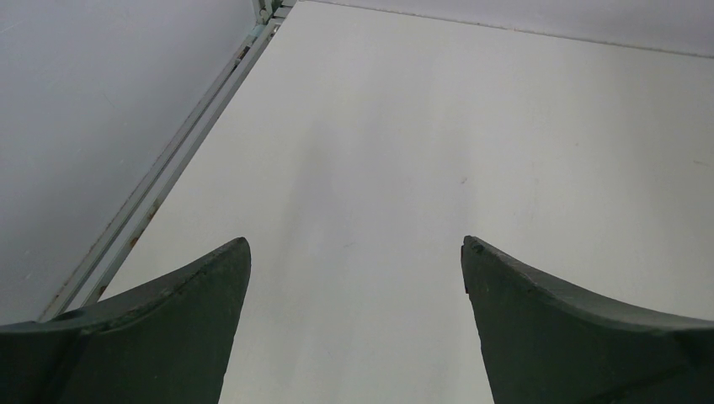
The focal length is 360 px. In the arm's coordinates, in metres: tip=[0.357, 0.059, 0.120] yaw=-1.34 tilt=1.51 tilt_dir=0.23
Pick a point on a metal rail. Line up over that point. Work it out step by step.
Metal rail: pixel (164, 172)
Going straight down, the gripper lands at: (355, 330)
Error right in the picture ≈ -0.184 m
Error up in the picture ≈ 0.154 m
Picture right, in the arm's axes = (cos(yaw), sin(yaw)) = (cos(-1.34), sin(-1.34)) = (0.229, -0.973)
Picture up, in the arm's axes = (-sin(yaw), cos(yaw)) = (0.973, 0.229)
Move = error right × picture right + error up × picture up = -0.184 × (0.229, -0.973) + 0.154 × (0.973, 0.229) = (0.108, 0.214) m
New position = tip + move = (0.357, 0.059) + (0.108, 0.214) = (0.465, 0.273) m
Length of the move = √(0.108² + 0.214²) = 0.240 m
Lined up before moving (within 0.02 m)? 0.240 ≥ 0.02, so no
